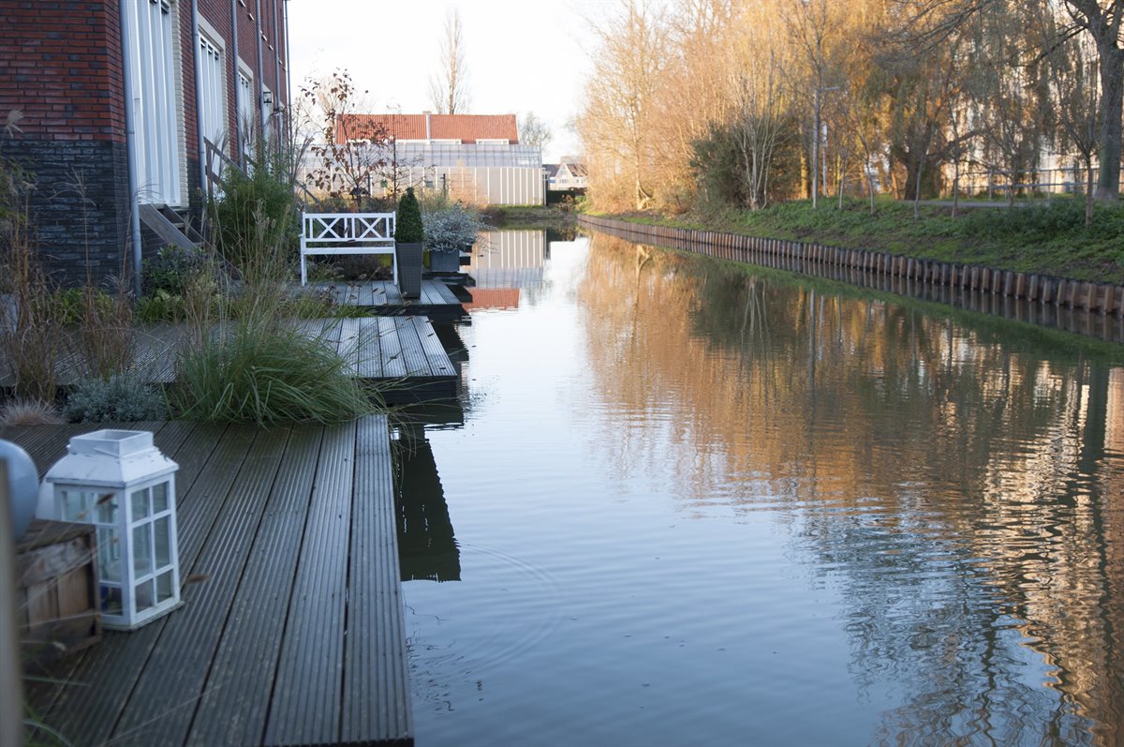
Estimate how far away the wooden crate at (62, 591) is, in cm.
248.0
